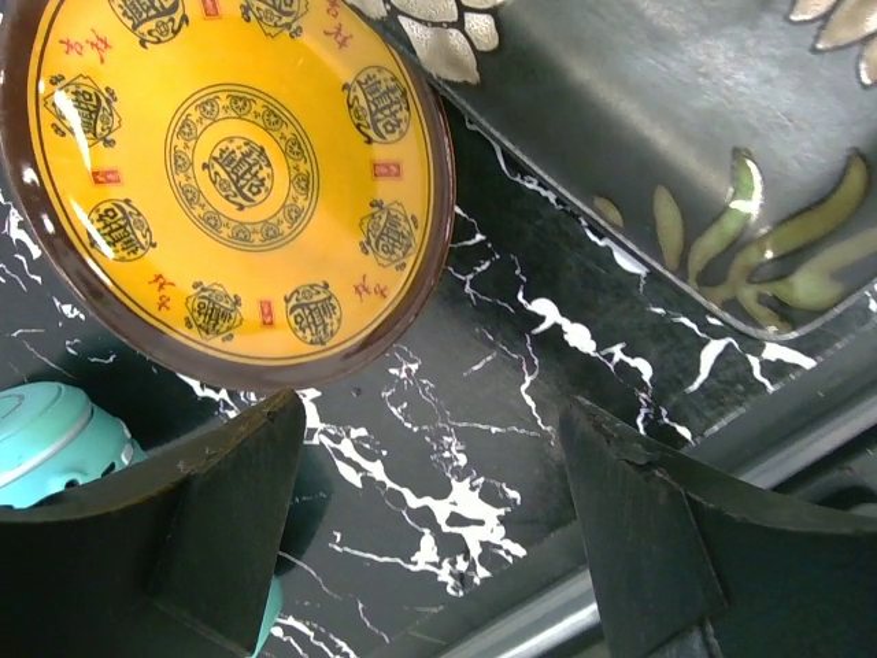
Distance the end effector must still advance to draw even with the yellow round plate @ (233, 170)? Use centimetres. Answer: 7.7 centimetres
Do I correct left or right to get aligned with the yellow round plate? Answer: left
